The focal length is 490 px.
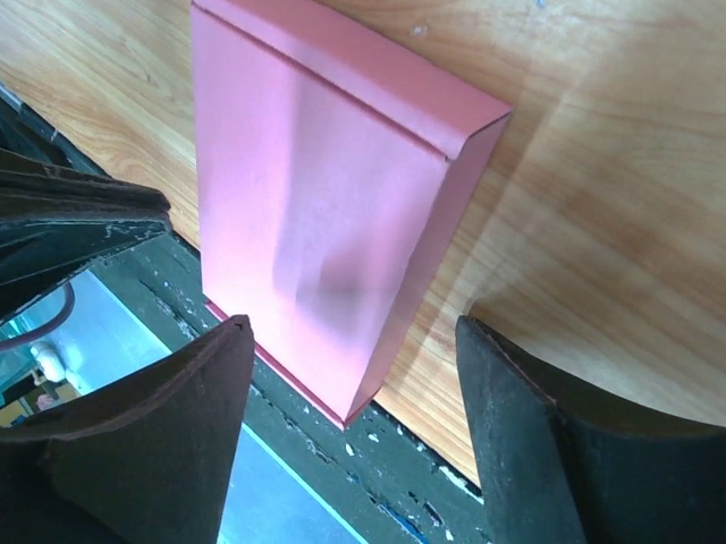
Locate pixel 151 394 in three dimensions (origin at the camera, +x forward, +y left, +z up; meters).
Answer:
(0.085, 0.037, -0.022)

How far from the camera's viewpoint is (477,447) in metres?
0.128

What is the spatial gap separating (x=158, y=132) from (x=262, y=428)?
179 millimetres

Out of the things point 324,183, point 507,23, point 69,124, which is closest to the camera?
point 507,23

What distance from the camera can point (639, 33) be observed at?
0.087 metres

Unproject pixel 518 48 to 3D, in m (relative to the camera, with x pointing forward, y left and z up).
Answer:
(0.101, -0.032, 0.047)

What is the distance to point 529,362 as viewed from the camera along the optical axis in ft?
0.335

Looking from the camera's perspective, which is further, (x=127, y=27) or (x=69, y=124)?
(x=69, y=124)

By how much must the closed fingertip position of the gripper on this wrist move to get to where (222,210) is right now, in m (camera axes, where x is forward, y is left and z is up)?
(0.011, 0.038, 0.038)

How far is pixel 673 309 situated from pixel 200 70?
0.131 meters

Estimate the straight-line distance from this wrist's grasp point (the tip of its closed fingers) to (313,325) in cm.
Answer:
1.2

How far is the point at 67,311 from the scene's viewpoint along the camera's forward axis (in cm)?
35.1

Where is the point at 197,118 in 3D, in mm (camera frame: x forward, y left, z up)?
(143, 49, 46)

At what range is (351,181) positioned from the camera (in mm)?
115

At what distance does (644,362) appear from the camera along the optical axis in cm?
11.8

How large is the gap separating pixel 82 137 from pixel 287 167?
0.677 feet

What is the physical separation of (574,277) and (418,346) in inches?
2.61

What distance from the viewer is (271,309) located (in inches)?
6.76

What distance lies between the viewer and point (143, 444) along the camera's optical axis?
7.4cm

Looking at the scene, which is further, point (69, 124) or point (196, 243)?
point (69, 124)

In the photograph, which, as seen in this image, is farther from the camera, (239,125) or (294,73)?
(239,125)

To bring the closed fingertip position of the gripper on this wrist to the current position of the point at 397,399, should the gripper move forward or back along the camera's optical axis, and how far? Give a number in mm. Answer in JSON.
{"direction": "forward", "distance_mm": 47}

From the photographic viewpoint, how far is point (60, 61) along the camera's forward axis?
0.788ft

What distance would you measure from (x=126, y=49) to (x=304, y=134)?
12.9 cm

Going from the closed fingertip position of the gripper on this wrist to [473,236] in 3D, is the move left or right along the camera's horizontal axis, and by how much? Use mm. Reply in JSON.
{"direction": "right", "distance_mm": 38}

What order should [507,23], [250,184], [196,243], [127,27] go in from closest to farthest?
[507,23] → [250,184] → [127,27] → [196,243]

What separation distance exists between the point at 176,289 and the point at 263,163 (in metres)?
0.176
